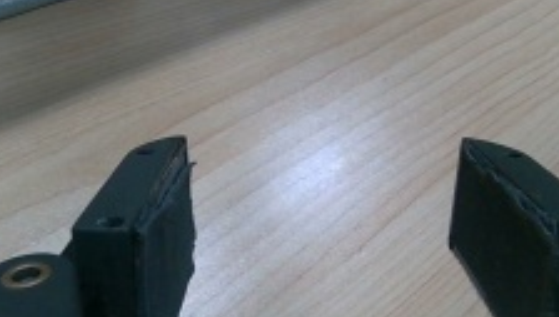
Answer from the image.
From the camera, how far is the spot at <363, 63>? Report lengths in mm. Answer: 240
Estimate the distance that separates the spot at <163, 170> and the spot at <93, 273>. Report lengths in mm. Answer: 24
What's the z-distance of the spot at <96, 123> from the camera? Report lengths in mm. Answer: 190
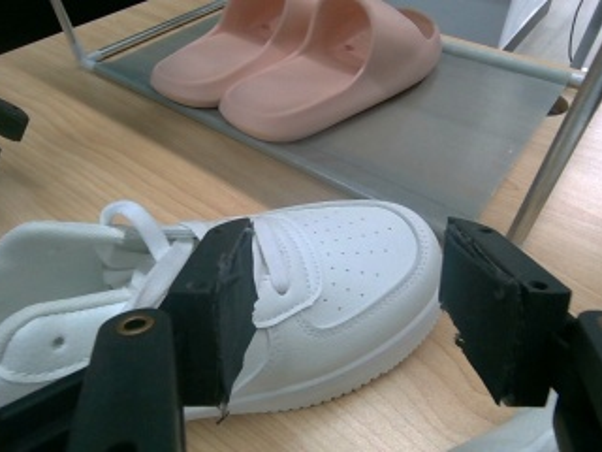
From the camera, how far is the spot at <328, 390>? Report lengths in mm. Answer: 193
Estimate the distance that separates the sneaker located at <292, 283> and the spot at <364, 93>. Report lengths in mm. Answer: 234
What's the z-distance of the sneaker located at <292, 283> from the camera? Report lengths in mm. Answer: 171
